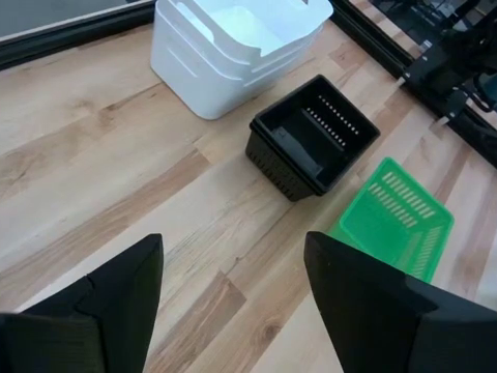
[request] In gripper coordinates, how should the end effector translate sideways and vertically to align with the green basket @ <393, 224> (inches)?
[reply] Go 10.0 in right and 5.8 in down.
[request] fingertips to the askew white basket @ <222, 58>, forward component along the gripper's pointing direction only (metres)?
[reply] Estimated 0.277 m.
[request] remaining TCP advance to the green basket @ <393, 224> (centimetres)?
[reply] That'd be 32.2 cm.
